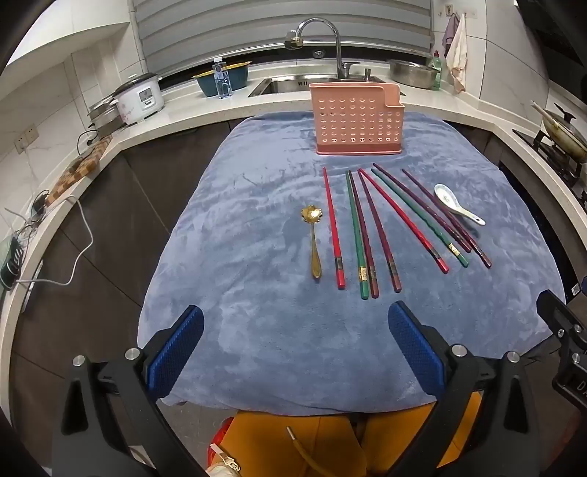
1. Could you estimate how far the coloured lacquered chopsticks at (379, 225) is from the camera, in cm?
29 centimetres
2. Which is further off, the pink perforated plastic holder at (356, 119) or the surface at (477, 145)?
the surface at (477, 145)
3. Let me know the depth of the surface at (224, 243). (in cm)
30 centimetres
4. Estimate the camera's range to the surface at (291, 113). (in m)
0.61 metres
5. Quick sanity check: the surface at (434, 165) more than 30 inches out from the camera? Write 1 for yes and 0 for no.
0
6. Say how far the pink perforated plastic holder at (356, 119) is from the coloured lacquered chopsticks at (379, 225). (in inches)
9 inches
